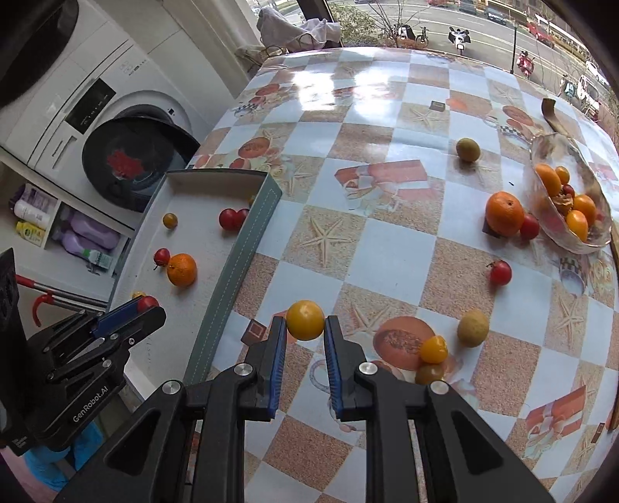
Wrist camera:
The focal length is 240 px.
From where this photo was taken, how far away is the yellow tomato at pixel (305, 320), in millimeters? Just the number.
121

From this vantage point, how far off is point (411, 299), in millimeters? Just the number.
175

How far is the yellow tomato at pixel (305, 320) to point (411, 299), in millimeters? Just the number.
101

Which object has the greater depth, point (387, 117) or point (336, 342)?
point (387, 117)

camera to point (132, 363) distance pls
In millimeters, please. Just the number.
254

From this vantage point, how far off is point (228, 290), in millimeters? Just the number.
215

